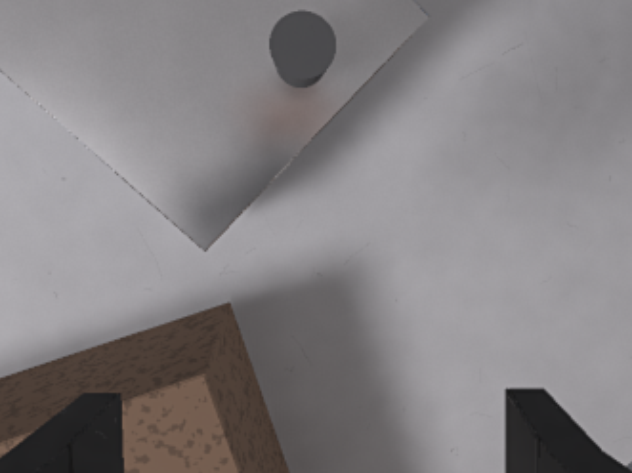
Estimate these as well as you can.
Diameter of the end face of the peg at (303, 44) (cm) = 2 centimeters
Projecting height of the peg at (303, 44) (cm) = 5 centimeters
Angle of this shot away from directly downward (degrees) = 11°
